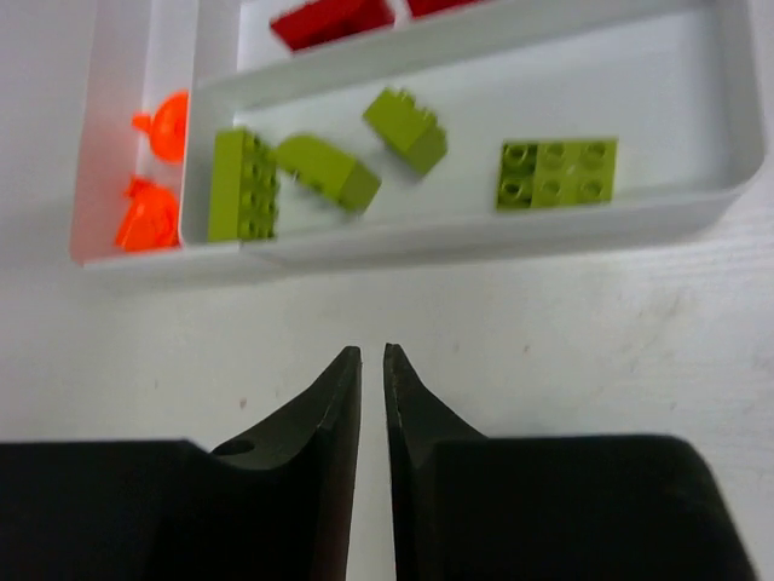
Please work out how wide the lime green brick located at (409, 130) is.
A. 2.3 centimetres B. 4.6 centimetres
A.

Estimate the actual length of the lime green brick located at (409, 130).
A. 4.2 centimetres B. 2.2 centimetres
A.

